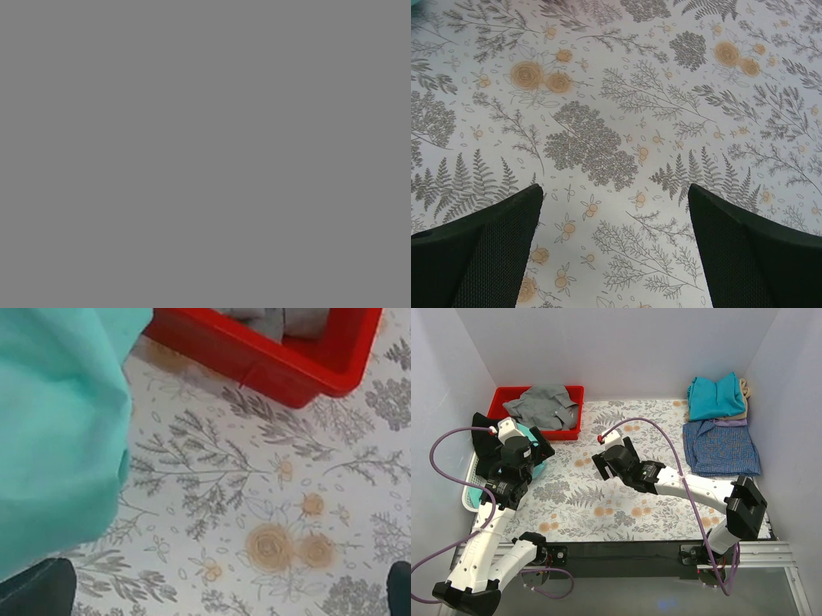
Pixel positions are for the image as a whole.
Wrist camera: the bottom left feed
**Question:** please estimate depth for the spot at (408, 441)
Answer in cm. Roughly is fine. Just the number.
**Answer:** 52

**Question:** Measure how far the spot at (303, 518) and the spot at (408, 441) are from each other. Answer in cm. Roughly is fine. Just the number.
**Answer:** 14

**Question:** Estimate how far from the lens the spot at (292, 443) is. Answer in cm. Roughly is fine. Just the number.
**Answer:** 48

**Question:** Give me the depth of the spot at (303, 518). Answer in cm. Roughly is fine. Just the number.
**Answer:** 46

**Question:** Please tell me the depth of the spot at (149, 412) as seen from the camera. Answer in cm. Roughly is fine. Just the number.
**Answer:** 46

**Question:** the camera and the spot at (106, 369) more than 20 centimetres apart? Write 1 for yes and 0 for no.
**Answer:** 1

